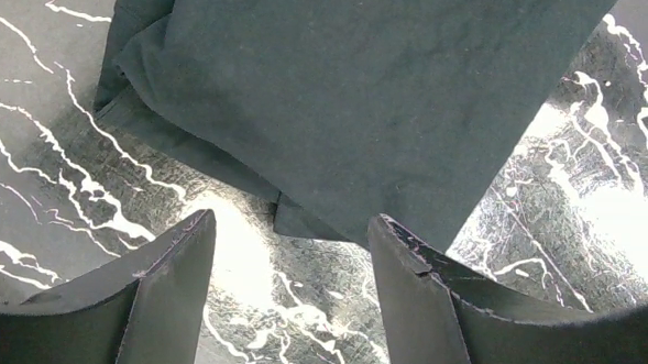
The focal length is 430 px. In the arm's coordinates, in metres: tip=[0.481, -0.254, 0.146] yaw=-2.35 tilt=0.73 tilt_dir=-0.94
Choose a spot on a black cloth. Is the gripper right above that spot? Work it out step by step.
Black cloth: at (348, 58)
Going straight down, the gripper lands at: (269, 174)
Offset right in the picture: about 0.044 m
Offset up in the picture: about 0.066 m
Picture right, in the arm's axes = (cos(yaw), sin(yaw)) = (cos(-2.35), sin(-2.35)) = (-0.703, -0.711)
Picture up, in the arm's axes = (-sin(yaw), cos(yaw)) = (0.711, -0.703)
Move = offset right * picture right + offset up * picture up = 0.044 * (-0.703, -0.711) + 0.066 * (0.711, -0.703) = (0.016, -0.078) m
Goal = tip + move = (0.481, -0.254) + (0.016, -0.078) = (0.497, -0.332) m
Distance to move = sqrt(0.016^2 + (-0.078)^2) = 0.080 m
Lined up (within 0.02 m)? 0.080 >= 0.02, so no
